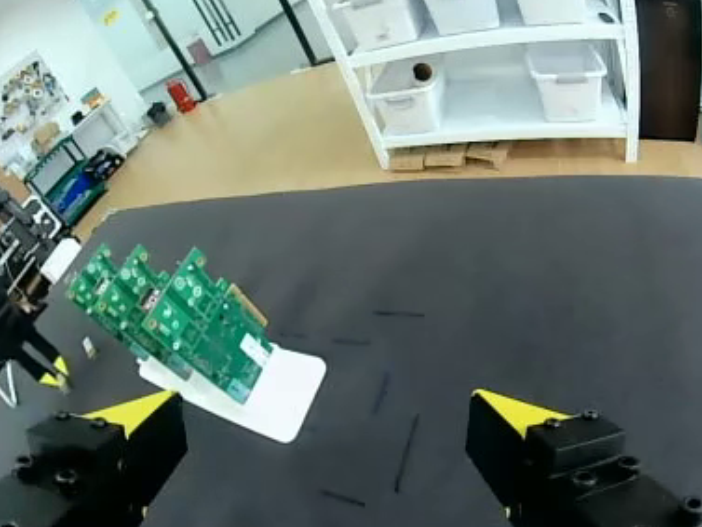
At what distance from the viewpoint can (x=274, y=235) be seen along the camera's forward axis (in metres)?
0.48

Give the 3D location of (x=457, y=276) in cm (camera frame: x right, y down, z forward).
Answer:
(9.4, 1.2, 33.9)

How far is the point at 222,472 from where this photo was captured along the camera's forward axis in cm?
28.5

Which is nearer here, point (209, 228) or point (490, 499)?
point (490, 499)

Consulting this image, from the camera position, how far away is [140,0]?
127.79 inches

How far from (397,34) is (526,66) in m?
0.73

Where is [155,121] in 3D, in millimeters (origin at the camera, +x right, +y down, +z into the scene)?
(-2435, -1772, 4256)

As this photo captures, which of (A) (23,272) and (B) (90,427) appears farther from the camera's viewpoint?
(A) (23,272)

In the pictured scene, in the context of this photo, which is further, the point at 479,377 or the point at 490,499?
the point at 479,377

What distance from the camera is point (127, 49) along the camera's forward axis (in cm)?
386.9

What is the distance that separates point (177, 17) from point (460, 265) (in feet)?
14.43

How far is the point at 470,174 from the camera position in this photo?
1561 mm

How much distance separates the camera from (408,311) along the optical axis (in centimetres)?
33.4

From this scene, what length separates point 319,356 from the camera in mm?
335

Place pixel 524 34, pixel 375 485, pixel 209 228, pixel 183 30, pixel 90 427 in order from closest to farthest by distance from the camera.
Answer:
pixel 90 427, pixel 375 485, pixel 209 228, pixel 524 34, pixel 183 30

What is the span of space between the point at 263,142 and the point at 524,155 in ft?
5.73

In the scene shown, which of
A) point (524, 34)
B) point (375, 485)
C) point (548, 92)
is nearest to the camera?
point (375, 485)

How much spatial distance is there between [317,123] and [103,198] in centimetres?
243.4

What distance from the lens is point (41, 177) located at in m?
3.13

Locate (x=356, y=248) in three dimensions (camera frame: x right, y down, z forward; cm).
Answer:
(0.6, -1.6, 41.0)

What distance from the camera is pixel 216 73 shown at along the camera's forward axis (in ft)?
12.41

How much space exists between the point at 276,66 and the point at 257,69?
238 millimetres

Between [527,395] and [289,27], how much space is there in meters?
3.71
